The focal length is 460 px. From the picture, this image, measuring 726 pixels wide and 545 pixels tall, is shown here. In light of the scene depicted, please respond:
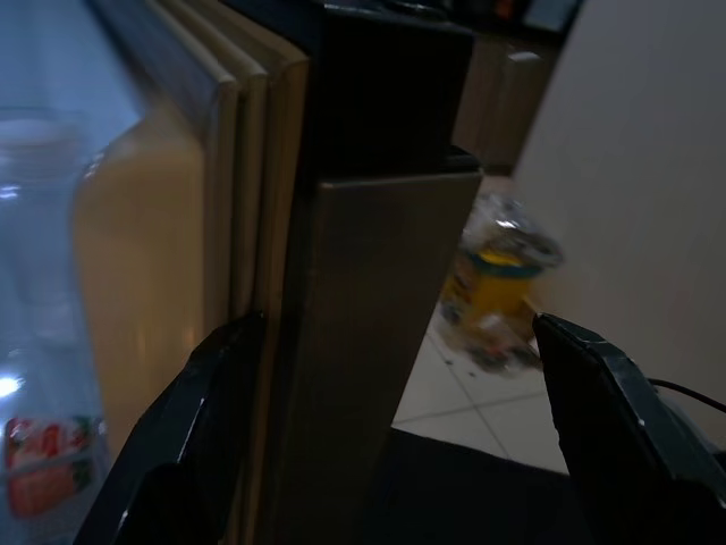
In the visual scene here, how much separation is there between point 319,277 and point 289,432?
46 millimetres

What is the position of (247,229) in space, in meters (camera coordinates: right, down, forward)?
(-0.024, -0.009, 0.091)

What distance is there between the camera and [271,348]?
108mm

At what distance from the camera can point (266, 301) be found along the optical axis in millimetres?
102

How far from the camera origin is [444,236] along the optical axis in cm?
11.0

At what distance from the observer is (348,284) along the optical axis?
10.7cm

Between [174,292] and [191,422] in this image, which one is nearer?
[191,422]

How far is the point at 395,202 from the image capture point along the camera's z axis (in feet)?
0.320

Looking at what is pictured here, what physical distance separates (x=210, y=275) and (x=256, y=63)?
43 millimetres

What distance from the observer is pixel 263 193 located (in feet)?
0.292

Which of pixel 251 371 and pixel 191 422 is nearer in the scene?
pixel 191 422

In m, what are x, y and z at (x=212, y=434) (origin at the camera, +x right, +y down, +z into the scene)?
(-0.025, 0.026, 0.075)

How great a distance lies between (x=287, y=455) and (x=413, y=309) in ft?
0.181

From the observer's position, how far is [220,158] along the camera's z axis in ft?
0.269

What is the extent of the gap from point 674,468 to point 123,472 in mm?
78

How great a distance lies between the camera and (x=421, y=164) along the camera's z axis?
0.094m
